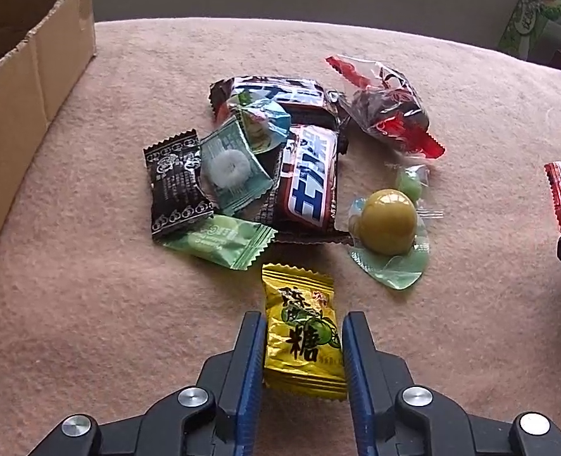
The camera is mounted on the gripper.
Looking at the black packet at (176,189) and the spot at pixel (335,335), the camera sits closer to the spot at pixel (335,335).
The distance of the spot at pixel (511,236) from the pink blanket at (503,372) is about 8.3 cm.
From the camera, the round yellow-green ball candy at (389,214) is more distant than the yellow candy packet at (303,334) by 4.4 cm.
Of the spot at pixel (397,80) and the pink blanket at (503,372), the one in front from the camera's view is the pink blanket at (503,372).
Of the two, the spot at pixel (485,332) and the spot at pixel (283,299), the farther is the spot at pixel (485,332).
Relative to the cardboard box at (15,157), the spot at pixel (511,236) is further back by 3.8 cm.
